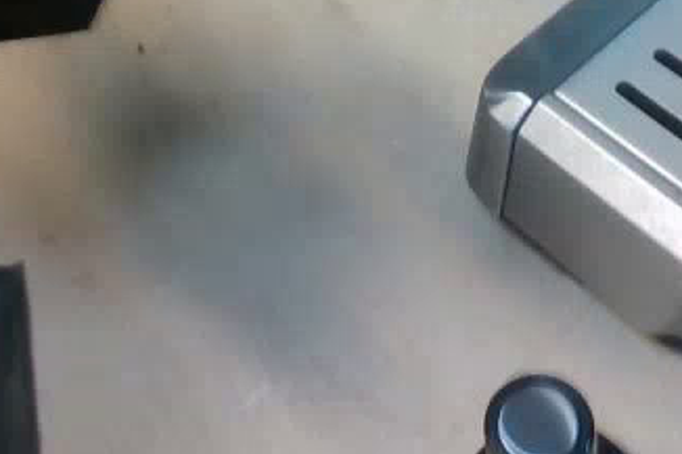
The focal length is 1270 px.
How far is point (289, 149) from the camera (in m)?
0.426
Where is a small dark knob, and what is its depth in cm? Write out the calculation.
Pixel: (542, 444)
Edge pixels: (486, 448), (599, 448)
Size in the image = 599 - 486 = 113 px
Actual size ~ 2.5 cm
Depth = focal length * actual size / size in the image = 1270 * 2.5 / 113 = 28.1 cm
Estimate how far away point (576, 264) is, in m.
0.366
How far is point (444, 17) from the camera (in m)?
0.451
